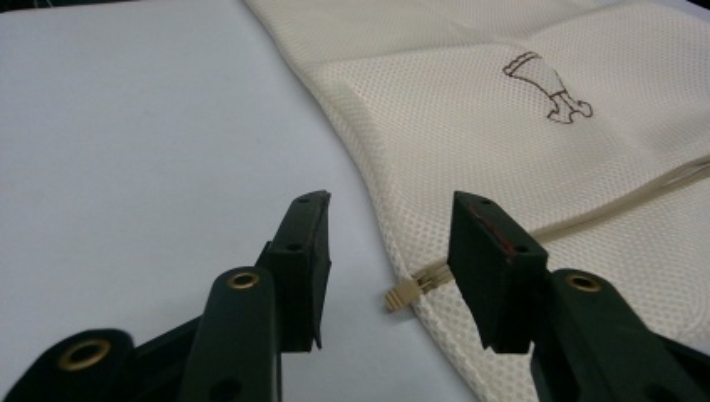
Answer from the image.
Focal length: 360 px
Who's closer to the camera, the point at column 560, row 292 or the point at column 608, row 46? the point at column 560, row 292
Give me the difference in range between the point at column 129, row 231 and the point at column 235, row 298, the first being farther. 12.3cm
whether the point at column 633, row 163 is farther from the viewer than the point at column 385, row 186 yes
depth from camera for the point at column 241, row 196 21.0cm
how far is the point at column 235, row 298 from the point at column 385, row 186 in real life 15.2cm
